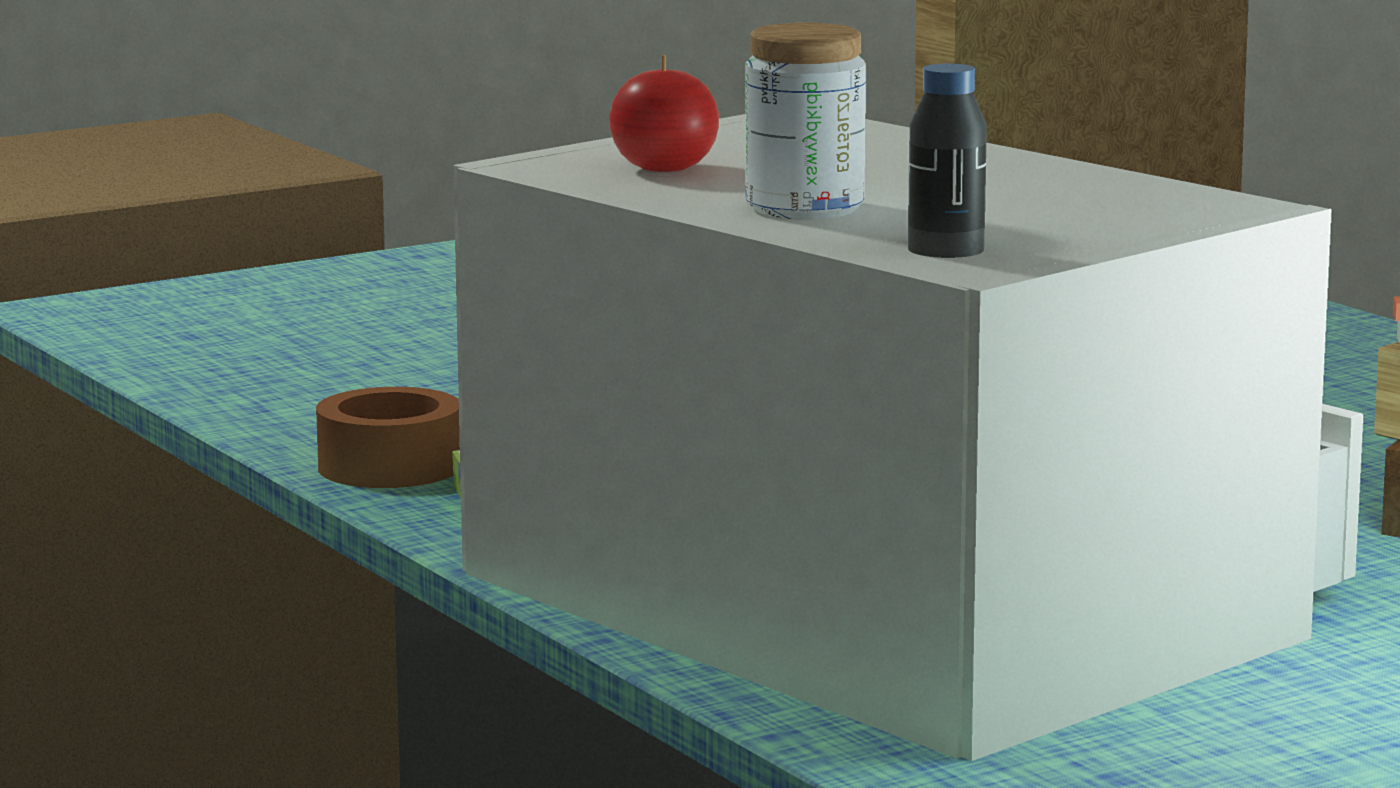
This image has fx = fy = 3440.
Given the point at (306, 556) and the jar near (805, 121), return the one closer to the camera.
the jar near (805, 121)
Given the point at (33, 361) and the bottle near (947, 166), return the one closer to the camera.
the bottle near (947, 166)
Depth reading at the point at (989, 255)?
2.01 m
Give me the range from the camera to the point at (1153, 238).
2.06 m
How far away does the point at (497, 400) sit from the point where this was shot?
2.28 m
